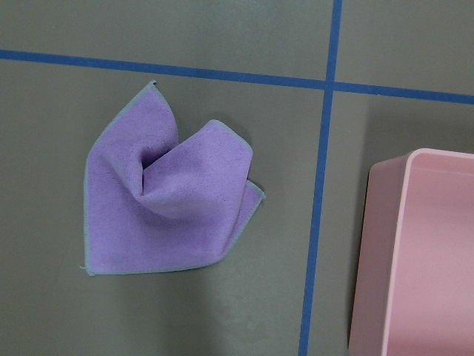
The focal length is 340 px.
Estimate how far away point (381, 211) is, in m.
0.332
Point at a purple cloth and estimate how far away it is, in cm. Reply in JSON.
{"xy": [168, 205], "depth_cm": 32.9}
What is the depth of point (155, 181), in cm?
33.7
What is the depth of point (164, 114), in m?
0.374
